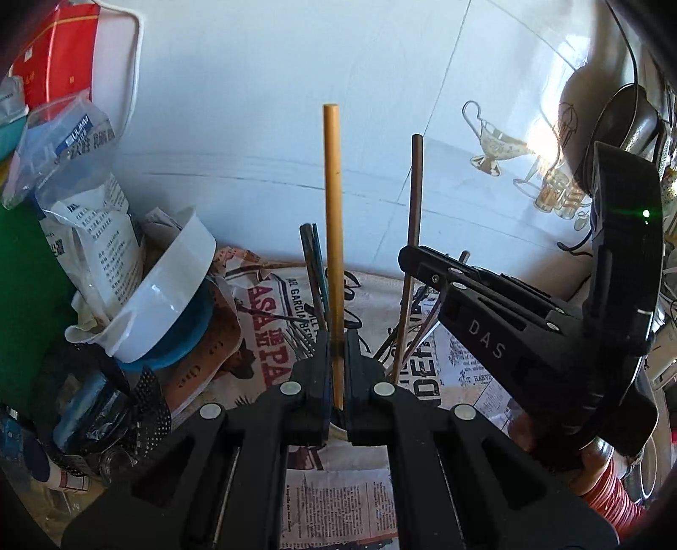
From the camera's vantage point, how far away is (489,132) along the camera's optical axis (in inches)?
9.49

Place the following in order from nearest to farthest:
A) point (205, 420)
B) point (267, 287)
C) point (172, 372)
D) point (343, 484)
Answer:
point (205, 420)
point (343, 484)
point (172, 372)
point (267, 287)

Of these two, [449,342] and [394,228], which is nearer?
[394,228]

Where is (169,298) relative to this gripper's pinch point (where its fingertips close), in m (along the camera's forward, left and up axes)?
(0.050, 0.139, 0.013)

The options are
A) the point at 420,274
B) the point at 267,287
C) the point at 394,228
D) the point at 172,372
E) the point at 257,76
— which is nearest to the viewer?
the point at 420,274

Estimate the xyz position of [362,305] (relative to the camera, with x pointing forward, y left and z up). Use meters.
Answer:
(0.412, -0.037, -0.052)

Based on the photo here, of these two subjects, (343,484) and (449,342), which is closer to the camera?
(343,484)

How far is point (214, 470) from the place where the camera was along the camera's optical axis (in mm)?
46

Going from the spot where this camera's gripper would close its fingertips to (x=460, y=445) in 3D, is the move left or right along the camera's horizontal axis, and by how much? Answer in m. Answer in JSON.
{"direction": "right", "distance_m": 0.033}

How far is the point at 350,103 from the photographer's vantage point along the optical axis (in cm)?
22.7

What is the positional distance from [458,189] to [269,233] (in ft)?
0.848

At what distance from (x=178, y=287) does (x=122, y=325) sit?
0.199ft

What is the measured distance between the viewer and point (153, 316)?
0.559 ft

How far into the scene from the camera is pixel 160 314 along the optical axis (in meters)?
0.176

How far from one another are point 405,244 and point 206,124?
1.005ft

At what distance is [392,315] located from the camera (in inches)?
16.21

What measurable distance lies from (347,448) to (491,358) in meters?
0.251

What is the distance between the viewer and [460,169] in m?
0.281

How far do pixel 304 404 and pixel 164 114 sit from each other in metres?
0.320

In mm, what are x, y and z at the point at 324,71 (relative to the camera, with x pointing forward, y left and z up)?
(200, 15, 198)

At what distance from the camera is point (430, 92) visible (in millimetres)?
215

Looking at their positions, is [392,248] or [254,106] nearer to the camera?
[254,106]

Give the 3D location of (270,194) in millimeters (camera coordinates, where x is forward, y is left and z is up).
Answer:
(300, 84, 95)

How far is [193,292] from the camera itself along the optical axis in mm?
203

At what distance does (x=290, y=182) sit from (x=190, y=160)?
0.425 feet

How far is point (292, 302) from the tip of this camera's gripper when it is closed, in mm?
265

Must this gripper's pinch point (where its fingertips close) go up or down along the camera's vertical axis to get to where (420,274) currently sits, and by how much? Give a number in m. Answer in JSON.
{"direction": "up", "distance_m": 0.034}
